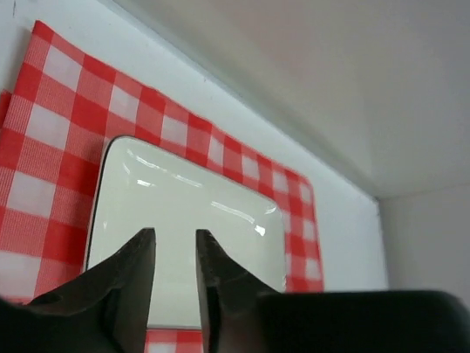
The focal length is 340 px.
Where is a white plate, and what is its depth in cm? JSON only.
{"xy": [149, 189], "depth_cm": 31.0}
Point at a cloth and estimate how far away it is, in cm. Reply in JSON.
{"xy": [73, 102], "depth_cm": 28.9}
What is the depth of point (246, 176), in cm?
43.8
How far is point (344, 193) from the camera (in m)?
0.68
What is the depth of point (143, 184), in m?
0.30
